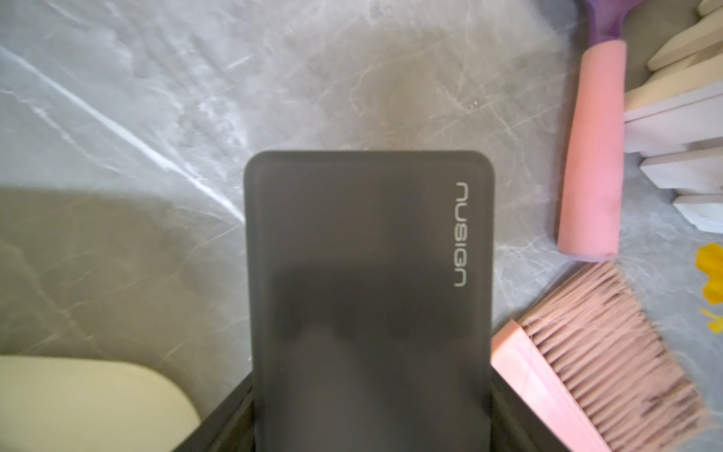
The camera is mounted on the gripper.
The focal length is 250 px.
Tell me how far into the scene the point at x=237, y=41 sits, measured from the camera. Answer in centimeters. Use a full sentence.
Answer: Seen from the camera, the point at x=237, y=41 lies at a depth of 14.0 cm.
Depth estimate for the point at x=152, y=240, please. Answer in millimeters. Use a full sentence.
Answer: Relative to the camera, the point at x=152, y=240 sits at a depth of 149 mm.
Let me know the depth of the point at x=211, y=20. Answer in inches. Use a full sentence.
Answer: From the viewpoint of this photo, the point at x=211, y=20 is 5.5 in away.
